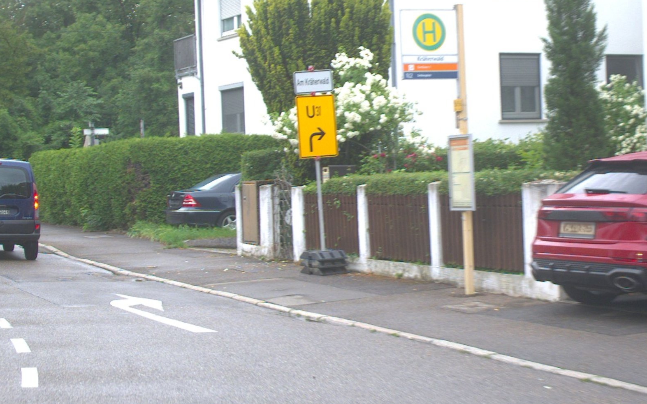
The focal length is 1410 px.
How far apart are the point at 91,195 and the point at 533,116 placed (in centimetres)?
1085

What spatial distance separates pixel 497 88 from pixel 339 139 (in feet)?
38.1

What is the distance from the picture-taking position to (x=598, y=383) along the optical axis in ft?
34.4

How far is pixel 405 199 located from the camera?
62.8 ft

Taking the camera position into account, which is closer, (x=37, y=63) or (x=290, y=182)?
(x=290, y=182)

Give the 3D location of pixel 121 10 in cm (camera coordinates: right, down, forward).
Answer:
(-1120, -1058, 7821)

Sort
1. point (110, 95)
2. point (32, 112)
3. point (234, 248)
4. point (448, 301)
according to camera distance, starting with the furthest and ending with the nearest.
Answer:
point (110, 95) → point (32, 112) → point (234, 248) → point (448, 301)

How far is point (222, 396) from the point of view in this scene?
9810 millimetres

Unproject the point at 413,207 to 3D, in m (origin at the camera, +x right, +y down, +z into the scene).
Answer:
(1.28, 0.08, 20.09)

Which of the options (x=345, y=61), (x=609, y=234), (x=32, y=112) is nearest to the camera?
(x=609, y=234)

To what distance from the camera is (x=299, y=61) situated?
77.7 ft

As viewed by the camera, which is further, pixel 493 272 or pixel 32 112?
pixel 32 112

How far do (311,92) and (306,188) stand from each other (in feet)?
8.08

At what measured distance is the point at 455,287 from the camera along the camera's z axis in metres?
17.6

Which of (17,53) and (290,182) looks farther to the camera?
(17,53)

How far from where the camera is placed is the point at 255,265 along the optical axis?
22655 mm

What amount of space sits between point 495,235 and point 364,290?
2.17 meters

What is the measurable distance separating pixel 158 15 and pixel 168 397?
67.6 m

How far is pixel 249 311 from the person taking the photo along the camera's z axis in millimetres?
16358

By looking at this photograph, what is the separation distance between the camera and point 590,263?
13.6 m

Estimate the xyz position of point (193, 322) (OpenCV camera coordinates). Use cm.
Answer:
(-138, 127, 1494)

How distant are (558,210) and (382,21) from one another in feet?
33.5

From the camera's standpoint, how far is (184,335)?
1346cm
